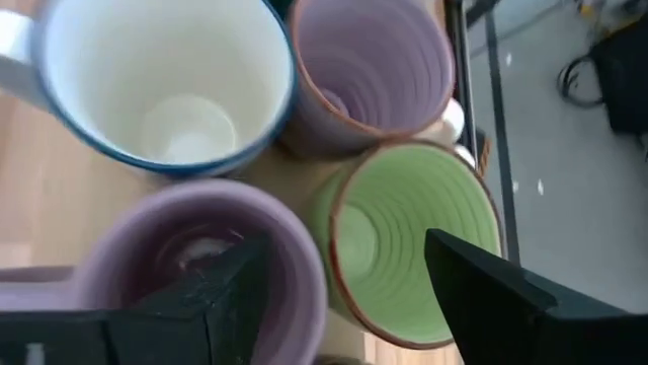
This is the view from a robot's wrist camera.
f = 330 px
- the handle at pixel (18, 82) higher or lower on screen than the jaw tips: higher
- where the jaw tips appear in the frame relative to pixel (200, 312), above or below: above
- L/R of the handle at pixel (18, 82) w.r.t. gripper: left
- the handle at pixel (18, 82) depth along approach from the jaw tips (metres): 0.031
